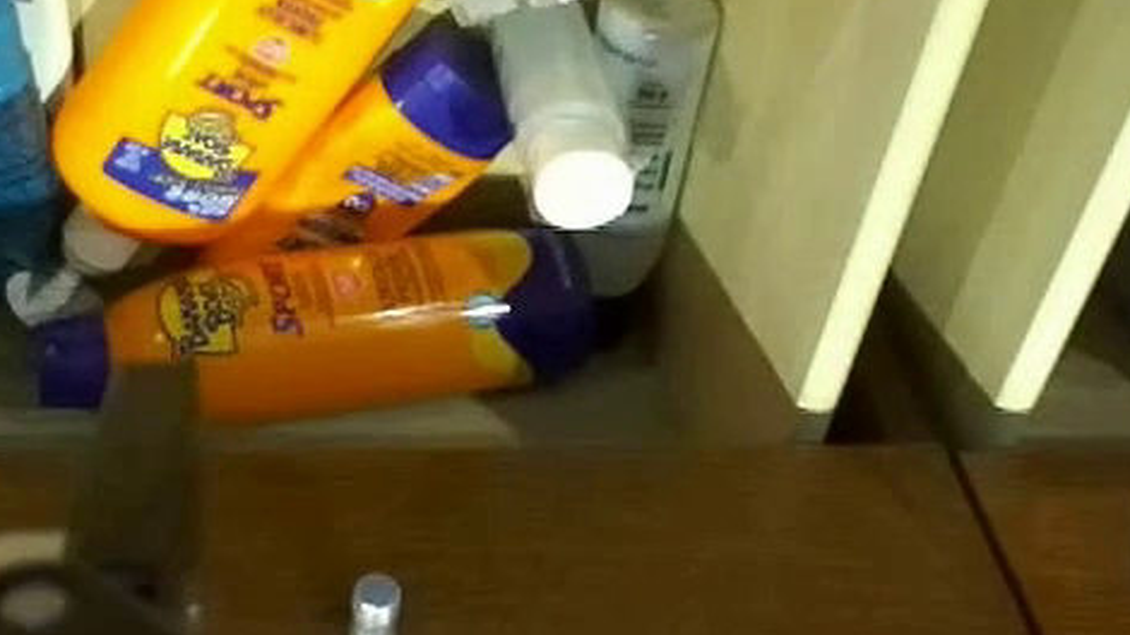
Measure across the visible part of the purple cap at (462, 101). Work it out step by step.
Real size ≈ 4.9 cm
Edge pixels: (409, 40), (504, 148)
Size in pixels = √((504 − 409)² + (148 − 40)²) = 144 px
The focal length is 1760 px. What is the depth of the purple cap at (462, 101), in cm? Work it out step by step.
Depth = focal length × real size / size in pixels = 1760 × 4.9 / 144 = 59.9 cm
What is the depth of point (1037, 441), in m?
0.524
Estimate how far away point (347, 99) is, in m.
0.597
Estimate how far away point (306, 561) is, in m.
0.453
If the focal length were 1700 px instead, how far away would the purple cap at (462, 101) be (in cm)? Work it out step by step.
Depth = focal length × real size / size in pixels = 1700 × 4.9 / 144 = 57.8 cm
